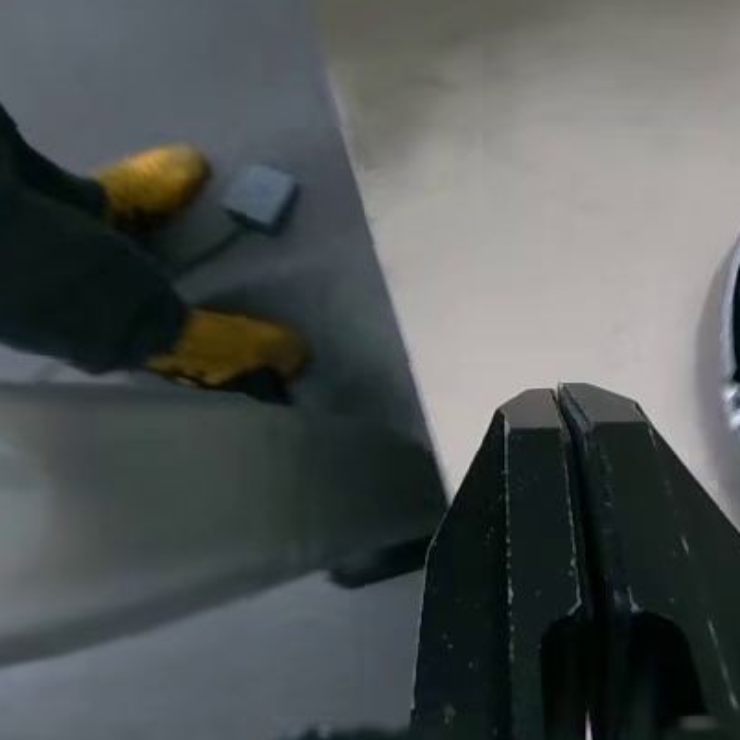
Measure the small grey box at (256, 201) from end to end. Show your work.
Real size ~ 8.3 cm
Opposite edges: (245, 226), (272, 170)
Size in pixels = sqrt((272 - 245)**2 + (226 - 170)**2) = 62 px
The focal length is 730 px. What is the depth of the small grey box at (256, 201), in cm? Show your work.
Distance = focal length * real size / size in pixels = 730 * 8.3 / 62 = 97.7 cm
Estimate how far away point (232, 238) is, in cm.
95.7
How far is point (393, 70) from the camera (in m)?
0.17
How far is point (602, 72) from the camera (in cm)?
16.6
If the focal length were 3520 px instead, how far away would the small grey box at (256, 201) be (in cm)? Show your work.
Distance = focal length * real size / size in pixels = 3520 * 8.3 / 62 = 471.2 cm
